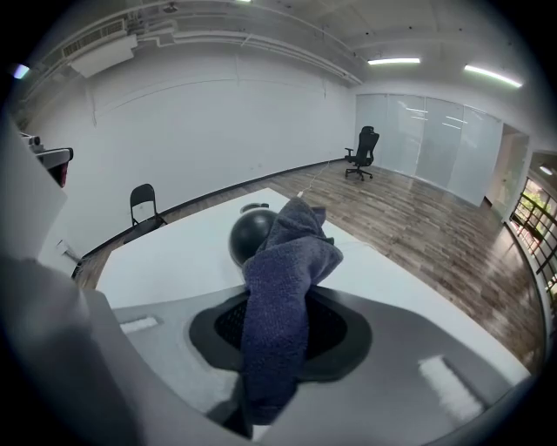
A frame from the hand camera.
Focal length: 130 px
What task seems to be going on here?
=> Handling a cloth
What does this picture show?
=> A gripper's view of a dark cloth and a round black object at a white table in a large, nearly empty room.
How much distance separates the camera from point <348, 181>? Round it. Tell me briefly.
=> Close to 235 cm.
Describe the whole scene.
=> A wide fisheye view shows a gripper over a white table, with a dark purple-blue cloth and a round black object in front of it. Beyond the table is a mostly empty room with a wood-look floor, white walls and a couple of black chairs. Frosted glass panels stand along the far side, and bright strip lights hang from the ceiling.
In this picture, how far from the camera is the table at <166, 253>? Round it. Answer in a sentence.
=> The camera is 23 cm from the table at <166, 253>.
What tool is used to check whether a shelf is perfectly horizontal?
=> A spirit level
